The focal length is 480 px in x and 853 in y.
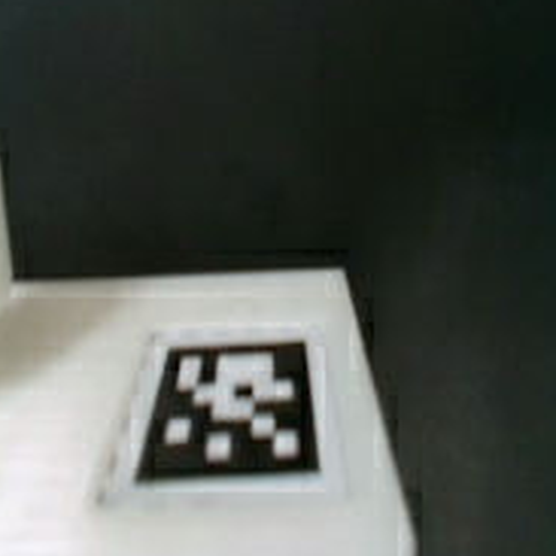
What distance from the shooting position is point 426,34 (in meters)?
0.09

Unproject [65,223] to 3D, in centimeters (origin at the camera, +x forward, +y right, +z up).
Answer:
(9.7, -4.3, 0.6)

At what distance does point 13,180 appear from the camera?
95mm

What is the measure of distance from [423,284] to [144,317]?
2.27 inches

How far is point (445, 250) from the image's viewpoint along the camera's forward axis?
3.92 inches

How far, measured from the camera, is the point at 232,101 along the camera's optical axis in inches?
3.68

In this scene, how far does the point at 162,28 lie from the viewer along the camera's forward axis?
0.09 metres

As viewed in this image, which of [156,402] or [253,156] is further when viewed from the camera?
[253,156]

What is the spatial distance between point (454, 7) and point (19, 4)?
0.268ft

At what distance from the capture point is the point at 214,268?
9.9 centimetres

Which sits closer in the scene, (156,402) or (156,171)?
(156,402)

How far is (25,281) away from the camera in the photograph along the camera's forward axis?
9.9cm

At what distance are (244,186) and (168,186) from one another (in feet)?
0.05

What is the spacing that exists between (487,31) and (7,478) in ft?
0.29

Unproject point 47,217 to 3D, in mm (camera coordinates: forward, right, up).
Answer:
(97, -46, 7)

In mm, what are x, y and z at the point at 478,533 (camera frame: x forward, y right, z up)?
(111, 46, -33)

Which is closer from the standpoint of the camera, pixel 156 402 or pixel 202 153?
pixel 156 402

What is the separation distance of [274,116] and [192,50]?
17mm

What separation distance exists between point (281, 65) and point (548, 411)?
7.3cm

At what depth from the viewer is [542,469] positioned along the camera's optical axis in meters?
0.11

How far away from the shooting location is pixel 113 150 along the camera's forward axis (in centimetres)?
9.5
